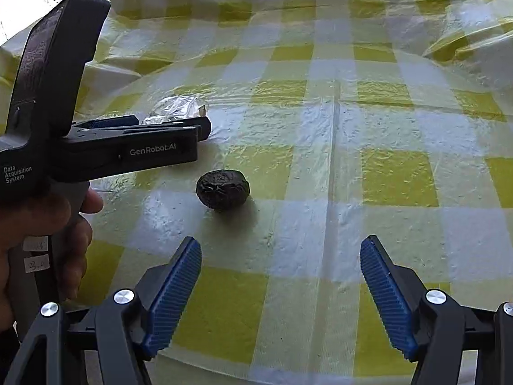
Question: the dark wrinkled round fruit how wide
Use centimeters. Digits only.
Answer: 3.6

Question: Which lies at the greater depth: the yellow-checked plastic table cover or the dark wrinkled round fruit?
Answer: yellow-checked plastic table cover

